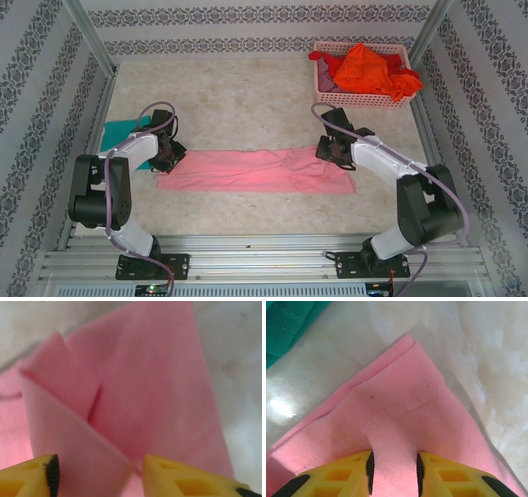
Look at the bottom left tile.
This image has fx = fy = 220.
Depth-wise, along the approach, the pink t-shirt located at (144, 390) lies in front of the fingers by 4 cm.
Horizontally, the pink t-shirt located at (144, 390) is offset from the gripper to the right.
